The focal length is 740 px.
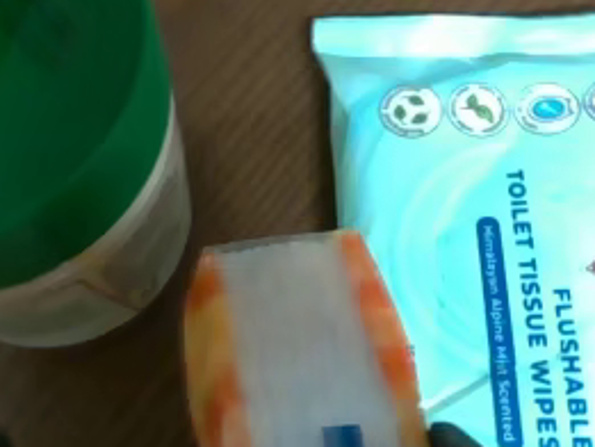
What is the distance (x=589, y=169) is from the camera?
17.3 cm

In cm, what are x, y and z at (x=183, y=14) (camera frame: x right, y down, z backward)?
(-3.2, -5.8, -20.4)

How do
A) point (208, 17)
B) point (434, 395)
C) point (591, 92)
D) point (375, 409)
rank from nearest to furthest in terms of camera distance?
point (375, 409)
point (434, 395)
point (591, 92)
point (208, 17)

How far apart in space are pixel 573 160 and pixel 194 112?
92mm

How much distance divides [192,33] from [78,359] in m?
0.093

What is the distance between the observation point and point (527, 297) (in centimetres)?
16.2

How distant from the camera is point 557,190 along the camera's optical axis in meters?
0.171

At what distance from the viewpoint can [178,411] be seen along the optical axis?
0.170 meters

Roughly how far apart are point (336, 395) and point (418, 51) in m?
0.122

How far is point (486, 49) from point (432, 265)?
0.062 metres

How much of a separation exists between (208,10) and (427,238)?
0.090 metres

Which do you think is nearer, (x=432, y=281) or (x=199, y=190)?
(x=432, y=281)

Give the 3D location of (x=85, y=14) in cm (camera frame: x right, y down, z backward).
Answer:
(-3.2, -3.1, -10.7)

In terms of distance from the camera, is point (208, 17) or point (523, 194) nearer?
point (523, 194)

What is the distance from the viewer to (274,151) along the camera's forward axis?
0.193 metres

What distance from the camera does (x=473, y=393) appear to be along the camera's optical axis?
156 millimetres

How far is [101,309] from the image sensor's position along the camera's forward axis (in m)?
0.143

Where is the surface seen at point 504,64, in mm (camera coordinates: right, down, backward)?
(49, -38, -186)

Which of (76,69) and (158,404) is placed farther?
(158,404)

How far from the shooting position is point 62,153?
0.330 ft

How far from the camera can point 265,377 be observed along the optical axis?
89 millimetres

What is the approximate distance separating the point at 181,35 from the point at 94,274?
0.099 meters

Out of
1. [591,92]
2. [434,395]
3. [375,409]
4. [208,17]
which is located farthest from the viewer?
[208,17]
